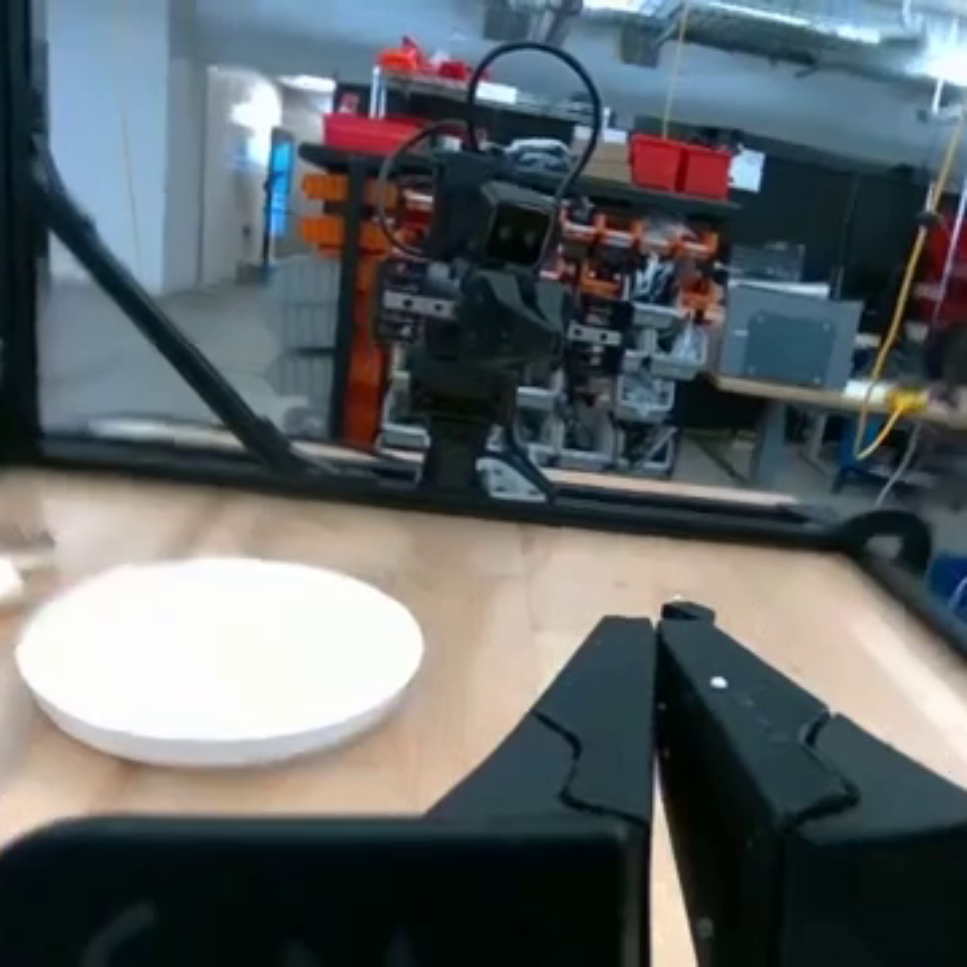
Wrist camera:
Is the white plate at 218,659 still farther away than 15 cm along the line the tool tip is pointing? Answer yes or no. yes
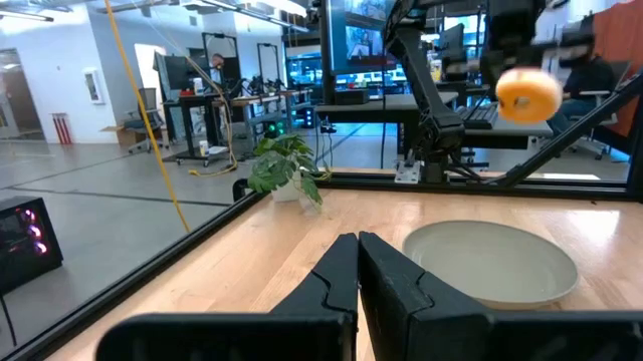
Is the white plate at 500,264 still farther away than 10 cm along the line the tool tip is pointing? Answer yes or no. yes
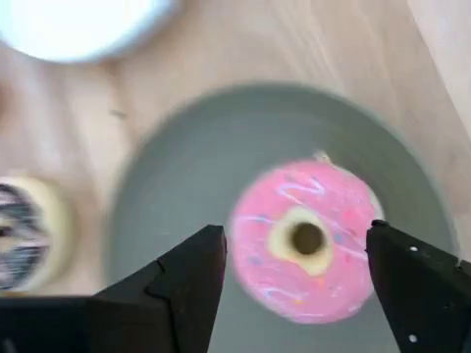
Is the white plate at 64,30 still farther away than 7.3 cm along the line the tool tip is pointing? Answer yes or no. yes
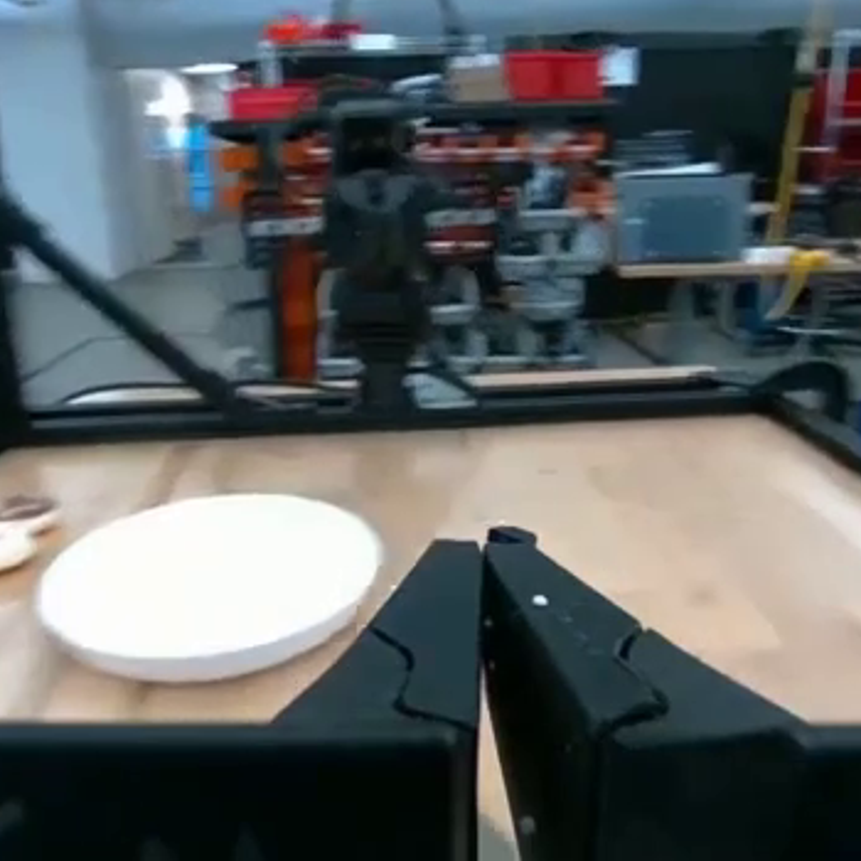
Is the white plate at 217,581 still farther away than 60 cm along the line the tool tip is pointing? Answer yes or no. no
